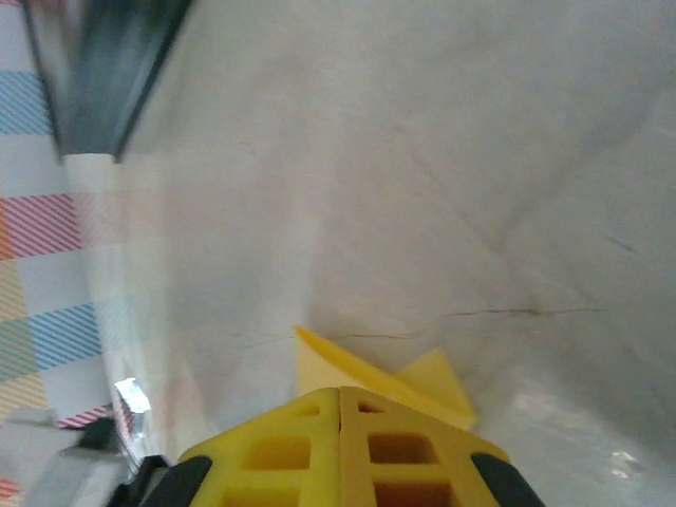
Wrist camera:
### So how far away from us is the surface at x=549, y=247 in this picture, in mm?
89 mm

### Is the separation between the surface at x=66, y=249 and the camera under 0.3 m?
No

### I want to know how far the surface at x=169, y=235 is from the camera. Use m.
0.277 m

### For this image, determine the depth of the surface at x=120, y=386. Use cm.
49.5 cm

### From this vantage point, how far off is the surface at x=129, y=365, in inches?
18.1 in

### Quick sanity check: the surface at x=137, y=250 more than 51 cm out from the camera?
No

